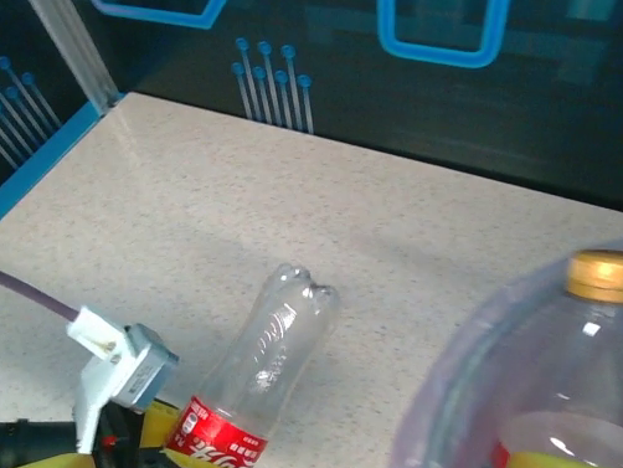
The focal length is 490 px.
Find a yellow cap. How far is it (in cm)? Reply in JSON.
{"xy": [609, 277], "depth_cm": 19.5}
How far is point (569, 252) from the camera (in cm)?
54.5
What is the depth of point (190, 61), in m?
0.733
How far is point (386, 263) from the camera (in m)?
0.579
